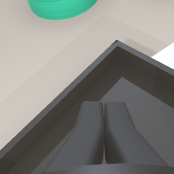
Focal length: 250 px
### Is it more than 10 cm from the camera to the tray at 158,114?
yep

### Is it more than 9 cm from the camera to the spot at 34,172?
yep

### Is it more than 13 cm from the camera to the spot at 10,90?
yep

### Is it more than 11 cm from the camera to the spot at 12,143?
yep

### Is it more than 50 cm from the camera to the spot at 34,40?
nope

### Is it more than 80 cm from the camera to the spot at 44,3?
nope

